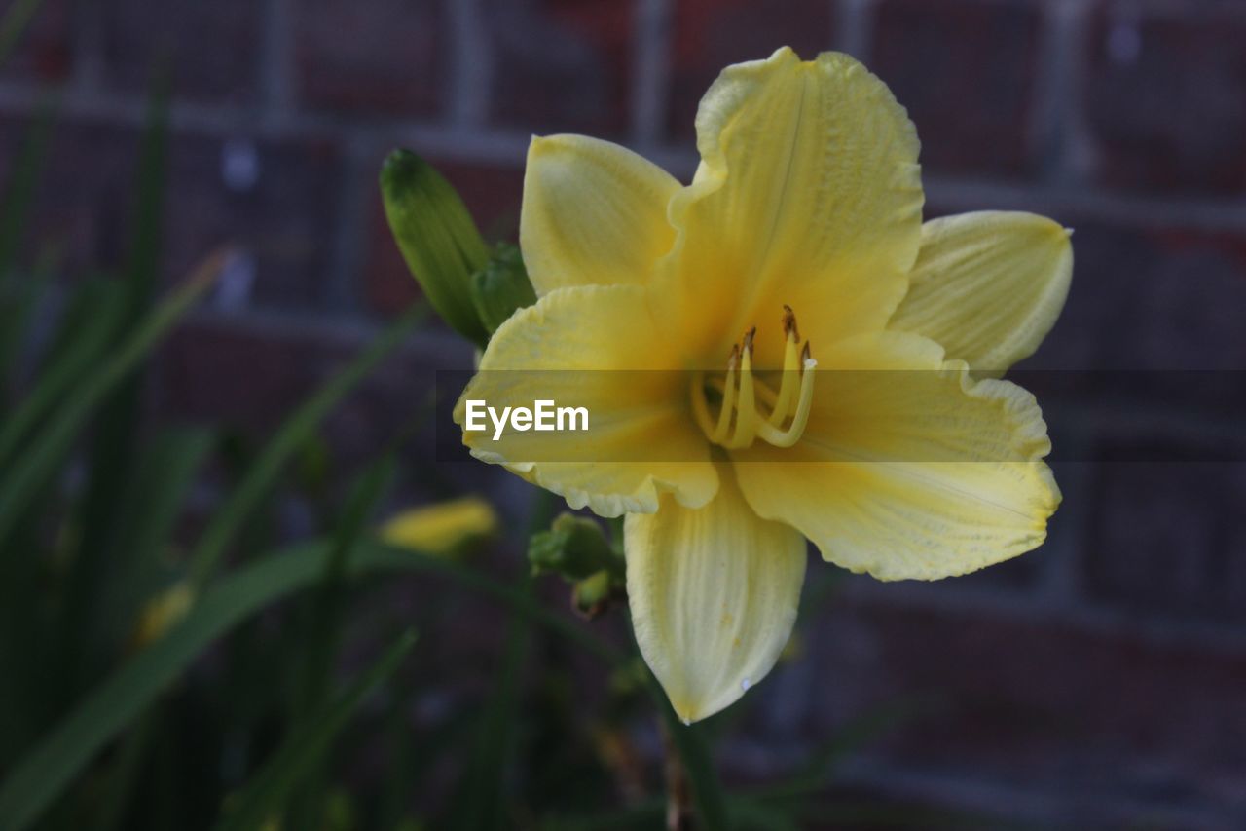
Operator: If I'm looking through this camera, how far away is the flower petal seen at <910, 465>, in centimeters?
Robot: 21.9
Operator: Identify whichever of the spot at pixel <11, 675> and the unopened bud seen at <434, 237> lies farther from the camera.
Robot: spot at pixel <11, 675>
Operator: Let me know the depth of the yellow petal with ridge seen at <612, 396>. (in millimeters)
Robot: 215
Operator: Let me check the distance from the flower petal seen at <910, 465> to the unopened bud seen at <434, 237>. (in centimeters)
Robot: 6.8
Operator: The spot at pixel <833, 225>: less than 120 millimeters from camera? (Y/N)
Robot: N.
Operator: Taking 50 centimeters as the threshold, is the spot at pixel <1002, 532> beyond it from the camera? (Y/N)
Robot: N.
